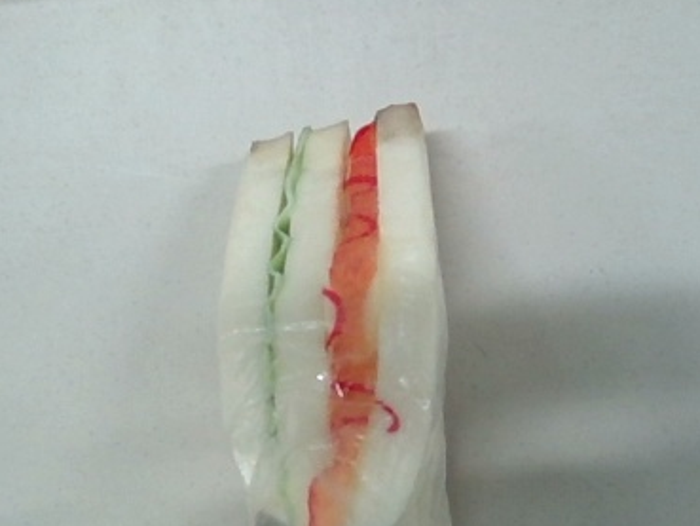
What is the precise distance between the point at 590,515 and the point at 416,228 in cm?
11.6

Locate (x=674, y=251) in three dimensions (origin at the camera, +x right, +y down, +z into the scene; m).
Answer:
(0.096, -0.003, 0.214)

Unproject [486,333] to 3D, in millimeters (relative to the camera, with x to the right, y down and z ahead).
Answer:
(41, 21, 220)

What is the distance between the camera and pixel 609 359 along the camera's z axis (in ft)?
0.716

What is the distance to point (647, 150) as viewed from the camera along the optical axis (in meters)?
0.212

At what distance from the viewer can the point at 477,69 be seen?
214 mm

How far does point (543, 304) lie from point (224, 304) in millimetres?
97

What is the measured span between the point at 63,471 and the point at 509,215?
0.159 metres

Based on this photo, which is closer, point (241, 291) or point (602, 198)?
point (241, 291)

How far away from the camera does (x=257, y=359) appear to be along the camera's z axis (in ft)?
0.549

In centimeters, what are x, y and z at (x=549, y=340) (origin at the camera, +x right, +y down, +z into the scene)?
(6.0, 2.3, 21.9)

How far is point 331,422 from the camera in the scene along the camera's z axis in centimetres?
15.7

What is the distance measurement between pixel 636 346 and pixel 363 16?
0.126 meters

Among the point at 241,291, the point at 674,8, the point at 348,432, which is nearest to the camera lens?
the point at 348,432

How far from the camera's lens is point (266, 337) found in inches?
6.65

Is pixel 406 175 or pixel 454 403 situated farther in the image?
pixel 454 403

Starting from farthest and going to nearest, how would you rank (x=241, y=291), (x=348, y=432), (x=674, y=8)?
(x=674, y=8) → (x=241, y=291) → (x=348, y=432)

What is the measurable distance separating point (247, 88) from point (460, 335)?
96 millimetres

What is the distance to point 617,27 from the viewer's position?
21.0 centimetres

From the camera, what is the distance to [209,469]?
8.99 inches

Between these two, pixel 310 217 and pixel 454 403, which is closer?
pixel 310 217

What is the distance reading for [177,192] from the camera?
0.726 ft

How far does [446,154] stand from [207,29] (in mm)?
78
